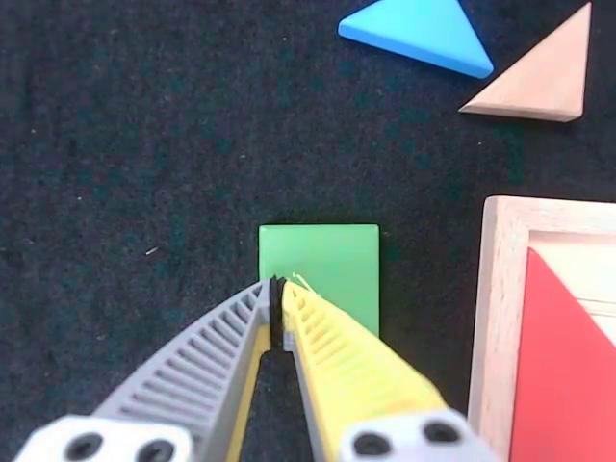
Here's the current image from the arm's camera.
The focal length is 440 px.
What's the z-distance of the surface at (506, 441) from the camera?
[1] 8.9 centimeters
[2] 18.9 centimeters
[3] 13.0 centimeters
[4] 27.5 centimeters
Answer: 3
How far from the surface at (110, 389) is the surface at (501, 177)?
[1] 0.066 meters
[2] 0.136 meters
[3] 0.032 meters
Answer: 2
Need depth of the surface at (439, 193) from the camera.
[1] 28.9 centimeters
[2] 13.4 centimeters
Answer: 2
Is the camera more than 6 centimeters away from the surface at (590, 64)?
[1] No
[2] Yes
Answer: 2
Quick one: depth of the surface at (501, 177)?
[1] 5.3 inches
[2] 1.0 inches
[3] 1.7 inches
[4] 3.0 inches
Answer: 1
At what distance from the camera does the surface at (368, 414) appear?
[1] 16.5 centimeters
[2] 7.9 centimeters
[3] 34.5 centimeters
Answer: 2
